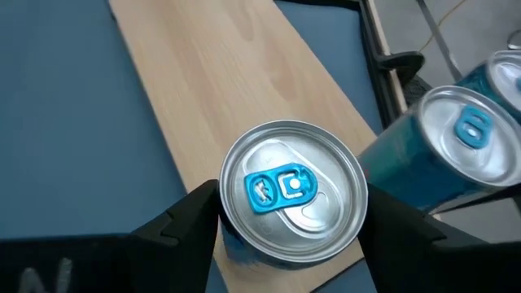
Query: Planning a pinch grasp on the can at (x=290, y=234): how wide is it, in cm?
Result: 5.1 centimeters.
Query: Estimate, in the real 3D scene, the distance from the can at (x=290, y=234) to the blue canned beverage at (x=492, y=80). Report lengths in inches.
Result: 5.5 inches.
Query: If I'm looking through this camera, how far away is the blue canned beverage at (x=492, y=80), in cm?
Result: 14.0 centimeters.
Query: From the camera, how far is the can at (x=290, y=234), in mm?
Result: 92 millimeters.
